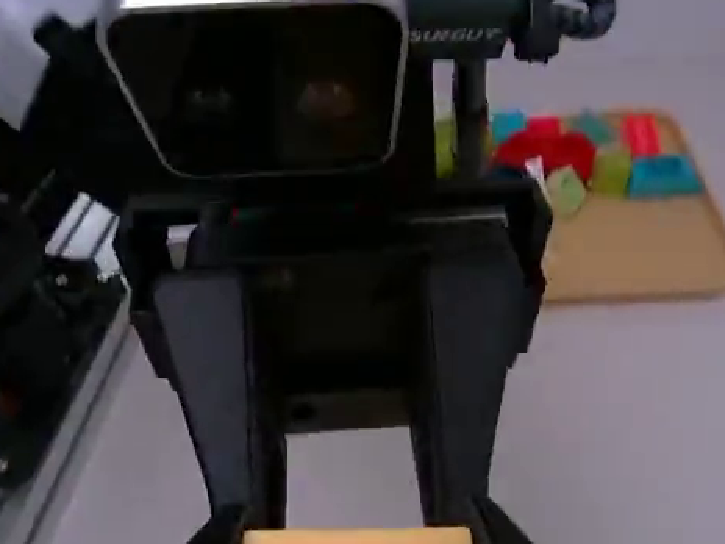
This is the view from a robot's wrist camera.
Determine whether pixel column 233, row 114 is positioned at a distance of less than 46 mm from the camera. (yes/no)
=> no
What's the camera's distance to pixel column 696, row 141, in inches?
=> 24.6
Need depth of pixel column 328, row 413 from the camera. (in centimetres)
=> 16.4
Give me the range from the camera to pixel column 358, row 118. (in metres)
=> 0.101
